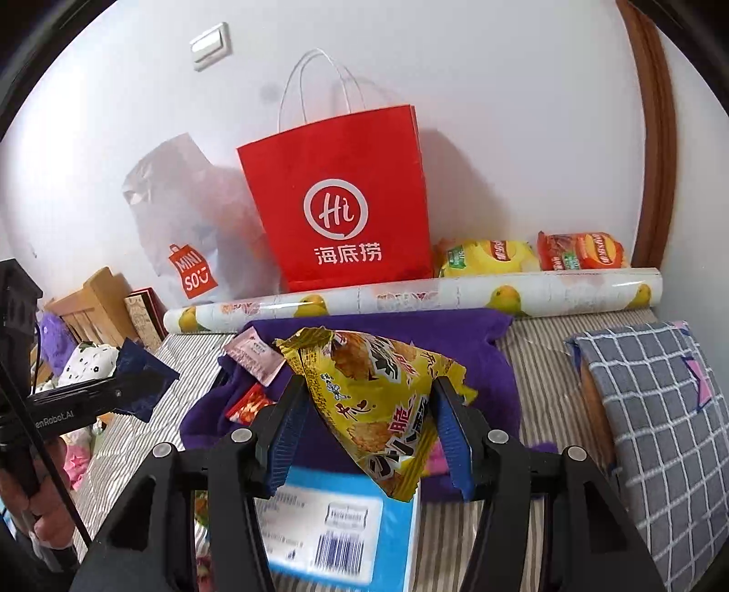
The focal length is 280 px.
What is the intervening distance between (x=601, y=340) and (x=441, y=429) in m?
0.271

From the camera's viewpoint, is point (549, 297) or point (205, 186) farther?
point (205, 186)

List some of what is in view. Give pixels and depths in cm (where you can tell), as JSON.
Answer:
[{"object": "puffy yellow snack bag", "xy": [378, 401], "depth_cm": 9.9}, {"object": "orange packet", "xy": [581, 251], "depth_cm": 35.4}, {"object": "grey checked cushion", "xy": [652, 410]}, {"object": "yellow packet", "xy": [488, 257], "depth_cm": 38.3}]

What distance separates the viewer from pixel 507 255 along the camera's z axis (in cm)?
38.1

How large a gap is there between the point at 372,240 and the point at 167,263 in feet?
1.206

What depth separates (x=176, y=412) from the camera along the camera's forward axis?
31.0 centimetres

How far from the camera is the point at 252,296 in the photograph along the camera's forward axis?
42.6 cm

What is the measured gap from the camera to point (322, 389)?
10.2 cm

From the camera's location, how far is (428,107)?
1.110ft

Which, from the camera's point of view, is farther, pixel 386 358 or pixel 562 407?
pixel 562 407

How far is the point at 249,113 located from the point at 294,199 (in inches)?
9.11

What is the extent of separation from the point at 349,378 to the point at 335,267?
0.311 meters

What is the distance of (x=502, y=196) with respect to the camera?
1.326 feet

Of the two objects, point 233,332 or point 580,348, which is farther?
point 233,332

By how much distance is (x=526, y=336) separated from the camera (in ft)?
1.041

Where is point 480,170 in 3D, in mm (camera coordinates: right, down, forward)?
(176, -224, 388)

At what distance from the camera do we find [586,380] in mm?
227

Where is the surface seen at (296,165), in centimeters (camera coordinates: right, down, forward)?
(-9.0, -17.7, 30.1)
